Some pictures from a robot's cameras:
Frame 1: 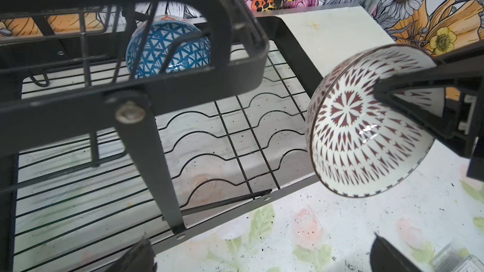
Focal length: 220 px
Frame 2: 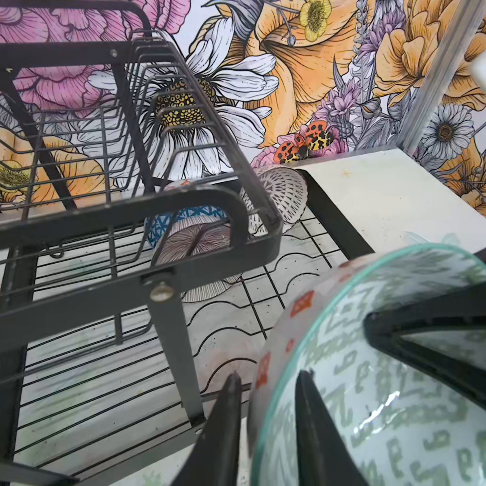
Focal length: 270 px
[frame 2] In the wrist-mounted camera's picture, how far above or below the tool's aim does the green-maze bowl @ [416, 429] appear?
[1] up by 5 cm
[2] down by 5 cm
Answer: 2
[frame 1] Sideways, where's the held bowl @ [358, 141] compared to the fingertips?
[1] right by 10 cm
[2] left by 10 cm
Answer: 1
